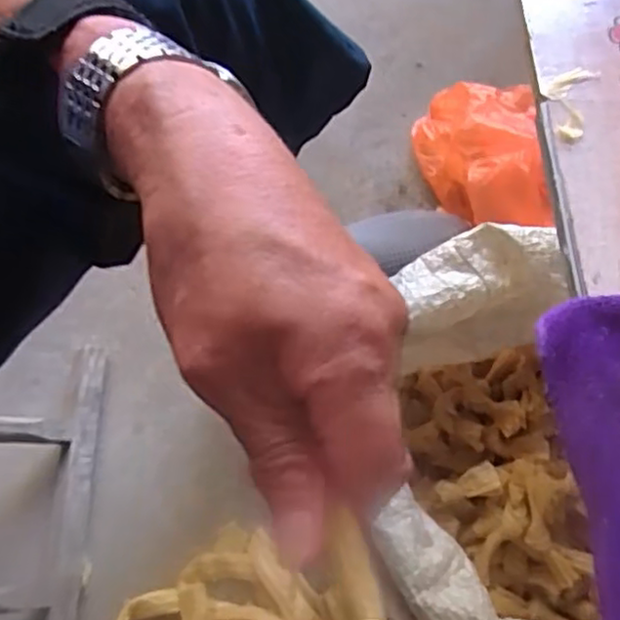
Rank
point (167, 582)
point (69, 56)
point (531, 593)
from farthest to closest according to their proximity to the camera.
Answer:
point (167, 582)
point (531, 593)
point (69, 56)

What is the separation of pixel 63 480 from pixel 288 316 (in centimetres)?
62.7

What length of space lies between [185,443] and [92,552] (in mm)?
125

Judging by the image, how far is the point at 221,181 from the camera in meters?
0.201

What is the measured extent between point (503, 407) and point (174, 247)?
35.3cm

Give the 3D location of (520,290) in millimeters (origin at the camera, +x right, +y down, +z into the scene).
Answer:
(150, -15, 465)

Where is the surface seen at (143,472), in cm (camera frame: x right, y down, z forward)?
(-15.9, 15.5, 75.4)

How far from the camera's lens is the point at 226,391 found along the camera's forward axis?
0.667 feet

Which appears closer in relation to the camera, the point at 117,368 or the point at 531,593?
the point at 531,593

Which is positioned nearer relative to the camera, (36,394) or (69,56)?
(69,56)

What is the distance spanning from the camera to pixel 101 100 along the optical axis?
220 mm

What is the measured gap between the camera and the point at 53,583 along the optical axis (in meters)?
0.729

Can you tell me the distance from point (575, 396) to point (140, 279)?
0.638m

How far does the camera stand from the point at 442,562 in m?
0.415

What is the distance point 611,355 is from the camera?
0.723 feet

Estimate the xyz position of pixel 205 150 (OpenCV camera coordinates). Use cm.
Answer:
(-3.0, -4.9, 20.6)

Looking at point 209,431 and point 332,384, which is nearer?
point 332,384

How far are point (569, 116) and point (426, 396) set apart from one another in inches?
12.72

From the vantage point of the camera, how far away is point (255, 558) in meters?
0.698

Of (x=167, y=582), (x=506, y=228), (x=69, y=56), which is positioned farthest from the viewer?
(x=167, y=582)

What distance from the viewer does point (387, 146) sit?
808mm

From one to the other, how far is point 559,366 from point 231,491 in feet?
1.787

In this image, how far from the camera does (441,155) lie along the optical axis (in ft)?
2.491
